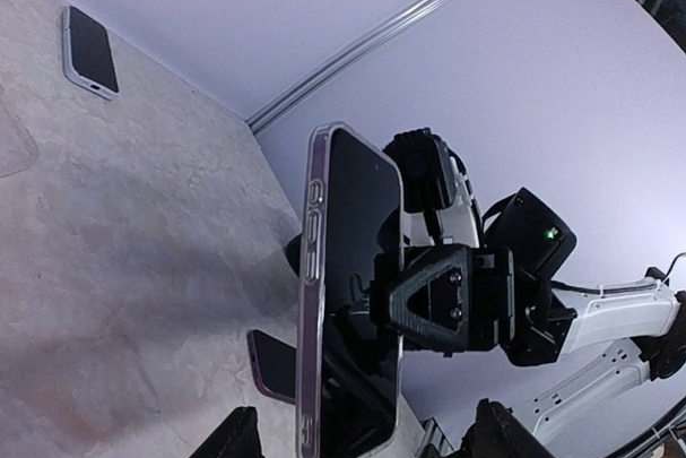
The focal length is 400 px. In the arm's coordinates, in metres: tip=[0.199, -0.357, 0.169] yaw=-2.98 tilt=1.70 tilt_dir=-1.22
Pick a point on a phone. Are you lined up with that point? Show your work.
Phone: pixel (272, 356)
Where the gripper would land if lowered vertically: below the image
Gap right in the image ≈ 0.058 m
Gap up in the image ≈ 0.250 m
Image right, in the arm's axes = (cos(yaw), sin(yaw)) = (cos(-2.98), sin(-2.98)) = (-0.987, -0.161)
Image up, in the arm's axes = (-sin(yaw), cos(yaw)) = (0.161, -0.987)
Move = gap right · image right + gap up · image up = 0.058 · (-0.987, -0.161) + 0.250 · (0.161, -0.987) = (-0.017, -0.256) m
New position = tip + move = (0.199, -0.357) + (-0.017, -0.256) = (0.182, -0.613) m
Length of the move = √((-0.017)² + (-0.256)²) = 0.257 m
Lined up (within 0.02 m)? 0.257 ≥ 0.02, so no
